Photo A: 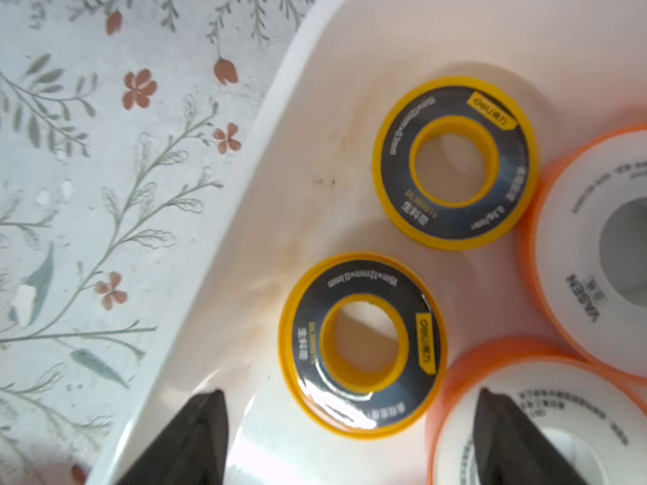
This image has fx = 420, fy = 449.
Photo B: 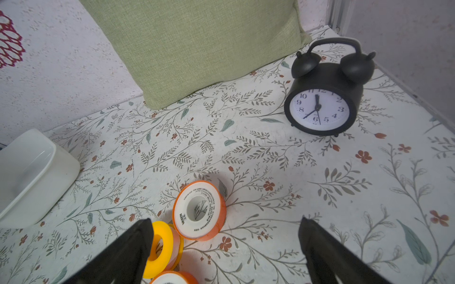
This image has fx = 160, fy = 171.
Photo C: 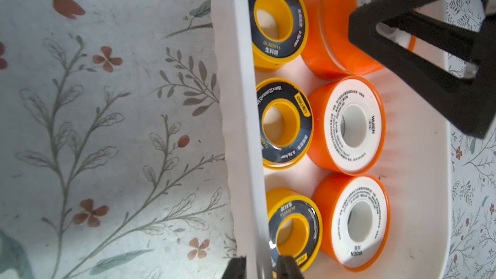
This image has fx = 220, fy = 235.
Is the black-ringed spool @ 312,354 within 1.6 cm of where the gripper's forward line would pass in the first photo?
No.
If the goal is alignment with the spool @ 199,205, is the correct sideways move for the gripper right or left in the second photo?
left
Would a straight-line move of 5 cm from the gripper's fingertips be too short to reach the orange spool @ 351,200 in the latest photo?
Yes.
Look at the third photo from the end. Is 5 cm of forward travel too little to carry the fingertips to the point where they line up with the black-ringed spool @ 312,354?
No.
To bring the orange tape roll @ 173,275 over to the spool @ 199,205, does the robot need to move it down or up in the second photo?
up
